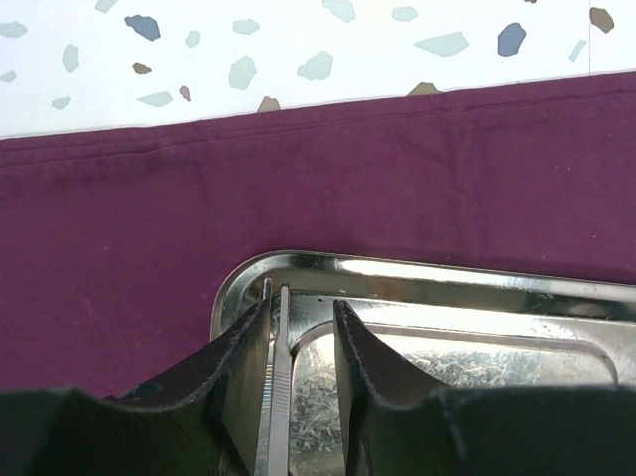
Could you estimate how far the point at (x=376, y=84) is from the camera? Tell me briefly.
=> Around 17.5 centimetres.
depth of the point at (x=514, y=325)
Answer in a sentence.
=> It's about 19.0 centimetres away.
From the camera, how far is the point at (x=99, y=59)? Tell me briefly.
=> Depth: 17.0 centimetres.
Please report the distance between the lens and the point at (x=253, y=109). Answer in a sentence.
=> Its depth is about 17.6 centimetres.
is the small shiny rectangular steel tray near (x=447, y=275) closer than 14 centimetres to the camera
=> No
Give me the depth of the point at (x=291, y=64). Tell me briefly.
=> Close to 17.3 centimetres.
